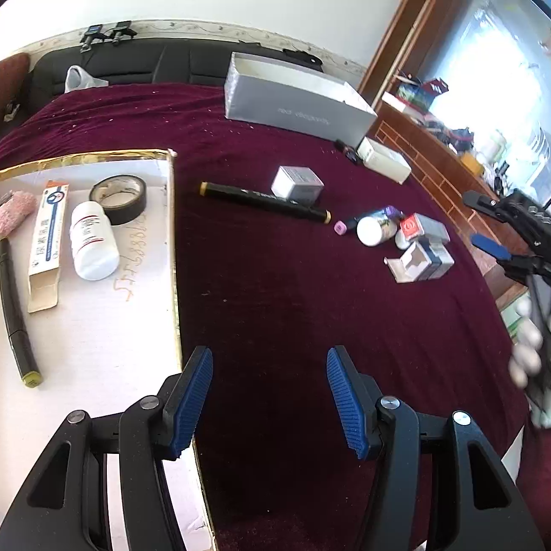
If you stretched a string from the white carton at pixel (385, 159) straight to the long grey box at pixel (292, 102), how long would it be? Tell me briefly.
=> I get 21.4 cm.
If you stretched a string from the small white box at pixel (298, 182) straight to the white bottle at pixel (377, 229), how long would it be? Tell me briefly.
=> I get 10.3 cm.
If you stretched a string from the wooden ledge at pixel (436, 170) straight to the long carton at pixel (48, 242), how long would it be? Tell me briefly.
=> I get 125.4 cm.
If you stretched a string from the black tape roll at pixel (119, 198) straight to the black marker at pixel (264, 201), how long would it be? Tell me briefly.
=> I get 15.2 cm.
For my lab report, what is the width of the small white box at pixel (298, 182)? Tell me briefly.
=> The small white box at pixel (298, 182): about 5.7 cm.
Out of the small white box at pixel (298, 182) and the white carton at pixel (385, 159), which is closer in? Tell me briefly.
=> That would be the small white box.
